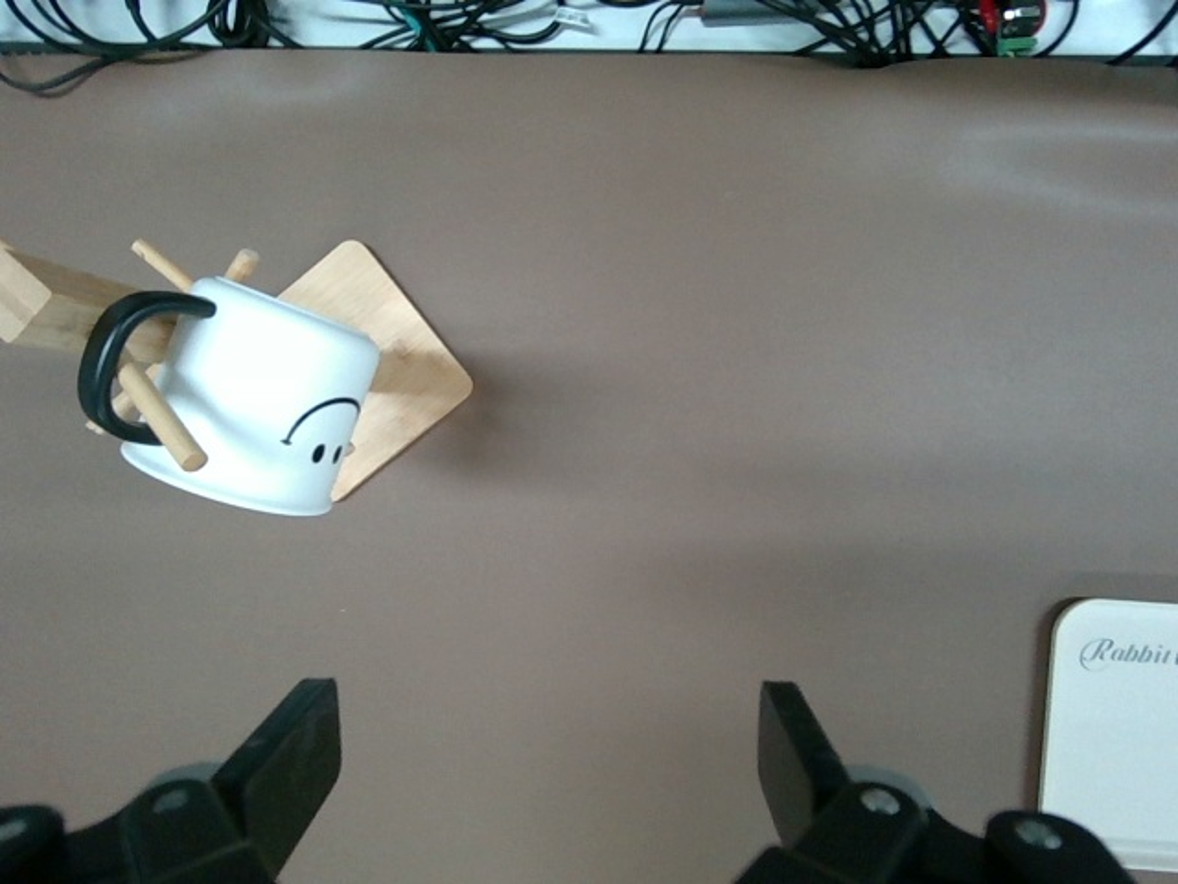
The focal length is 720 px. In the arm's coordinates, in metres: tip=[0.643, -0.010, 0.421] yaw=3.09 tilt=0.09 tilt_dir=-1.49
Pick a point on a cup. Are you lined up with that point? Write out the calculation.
Cup: at (267, 382)
Spot straight below the gripper: (590, 527)
Gap right in the picture ≈ -0.130 m
Gap up in the picture ≈ 0.094 m
Picture right, in the arm's axes = (cos(yaw), sin(yaw)) = (cos(3.09), sin(3.09)) = (-0.999, 0.052)
Picture up, in the arm's axes = (-sin(yaw), cos(yaw)) = (-0.052, -0.999)
Move = gap right × picture right + gap up × picture up = -0.130 × (-0.999, 0.052) + 0.094 × (-0.052, -0.999) = (0.125, -0.101) m
Target = tip + move = (0.643, -0.010) + (0.125, -0.101) = (0.768, -0.111) m
Distance to move = √(0.125² + (-0.101)²) = 0.161 m
Lined up (within 0.02 m)? 0.161 ≥ 0.02, so no
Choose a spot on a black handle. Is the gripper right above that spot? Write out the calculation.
Black handle: at (129, 312)
Spot straight below the gripper: (590, 527)
Gap right in the picture ≈ -0.168 m
Gap up in the picture ≈ 0.119 m
Picture right, in the arm's axes = (cos(yaw), sin(yaw)) = (cos(3.09), sin(3.09)) = (-0.999, 0.052)
Picture up, in the arm's axes = (-sin(yaw), cos(yaw)) = (-0.052, -0.999)
Move = gap right × picture right + gap up × picture up = -0.168 × (-0.999, 0.052) + 0.119 × (-0.052, -0.999) = (0.162, -0.128) m
Target = tip + move = (0.643, -0.010) + (0.162, -0.128) = (0.805, -0.138) m
Distance to move = √(0.162² + (-0.128)²) = 0.206 m
Lined up (within 0.02 m)? 0.206 ≥ 0.02, so no
